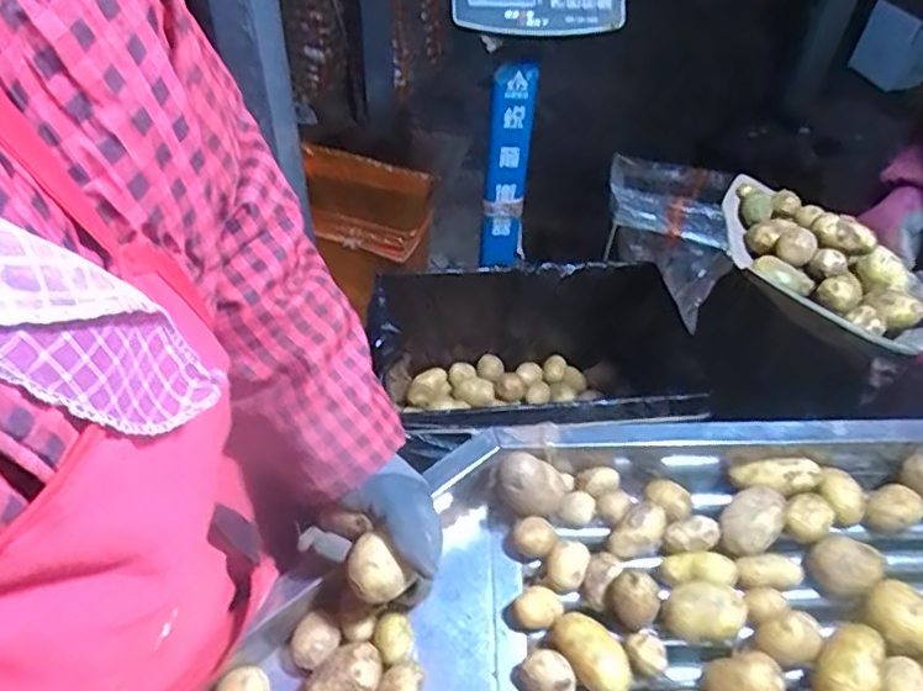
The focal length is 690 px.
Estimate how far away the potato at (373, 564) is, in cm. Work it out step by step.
Opposite edges: (357, 540), (393, 600)
Actual size ≈ 5.2 cm
Size in pixels = √((393 − 357)² + (600 − 540)²) = 70 px
Depth = focal length × actual size / size in pixels = 690 × 5.2 / 70 = 51.3 cm
